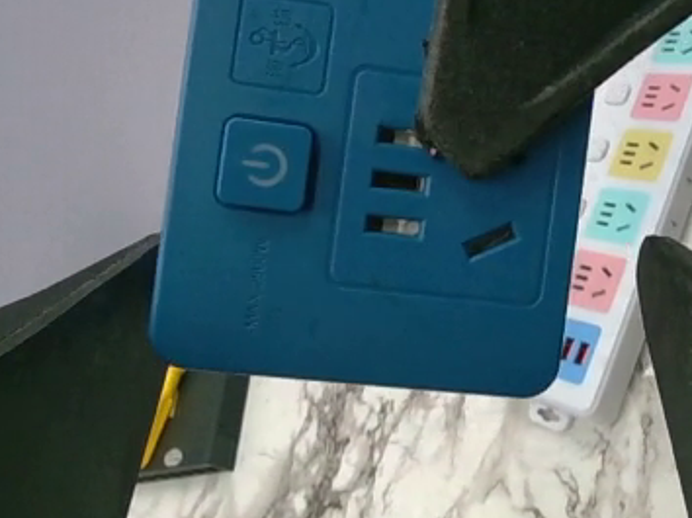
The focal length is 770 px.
To place the blue cube adapter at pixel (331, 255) at the white power strip, which direction across the image would it travel, left or right?
=> Right.
Does a forward move of 60 cm take the gripper's fingertips past the white power strip? Return a boolean.
=> True
If someone slid the blue cube adapter over to the white power strip, would it travel up or down in the frame?
=> Up.
Is the blue cube adapter farther from or closer to the camera than the white power strip? State which.
=> Closer.
